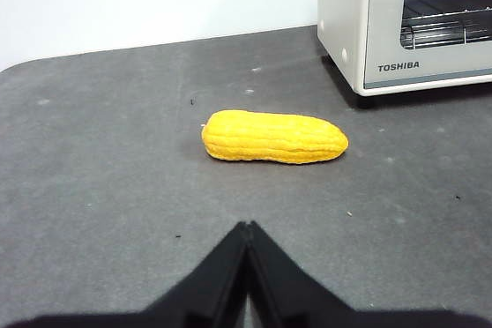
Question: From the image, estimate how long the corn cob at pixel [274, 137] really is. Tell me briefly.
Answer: Approximately 137mm.

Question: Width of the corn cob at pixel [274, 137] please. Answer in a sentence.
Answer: I'd estimate 45mm.

